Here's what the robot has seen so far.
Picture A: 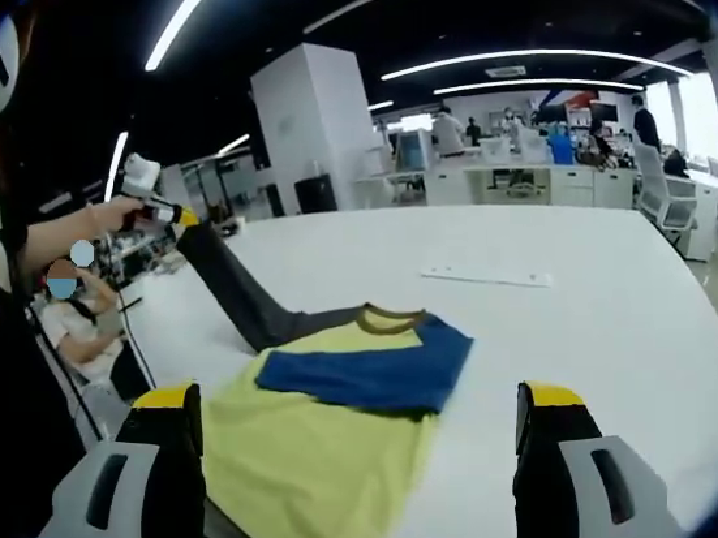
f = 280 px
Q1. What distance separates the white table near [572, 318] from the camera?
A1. 35.7 cm

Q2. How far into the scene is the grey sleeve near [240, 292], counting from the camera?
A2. 48.7 cm

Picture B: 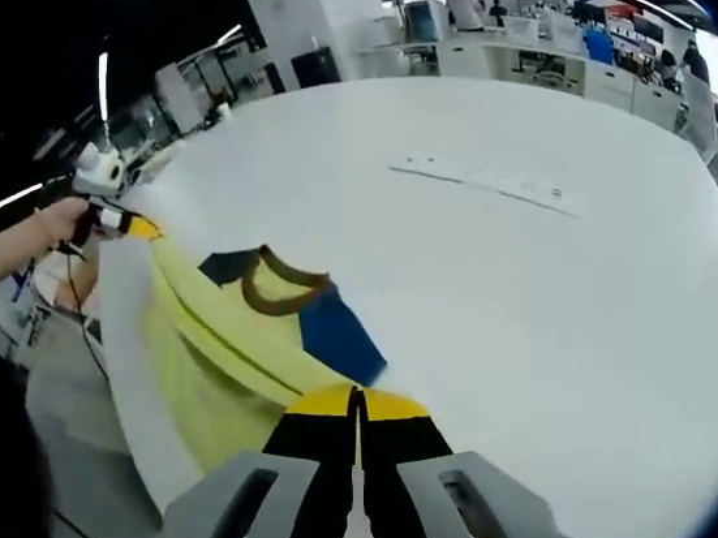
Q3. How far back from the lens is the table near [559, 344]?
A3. 18.2 cm

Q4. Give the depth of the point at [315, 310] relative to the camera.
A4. 27.0 cm

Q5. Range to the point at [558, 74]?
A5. 252.9 cm

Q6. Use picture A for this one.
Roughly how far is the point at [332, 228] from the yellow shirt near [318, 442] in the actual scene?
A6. 97.4 cm

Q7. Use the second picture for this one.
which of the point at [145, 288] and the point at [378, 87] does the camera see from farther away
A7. the point at [378, 87]

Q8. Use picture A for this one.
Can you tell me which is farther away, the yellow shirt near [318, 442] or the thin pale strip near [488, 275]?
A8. the thin pale strip

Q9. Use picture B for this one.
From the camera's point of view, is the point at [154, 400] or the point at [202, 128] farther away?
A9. the point at [202, 128]

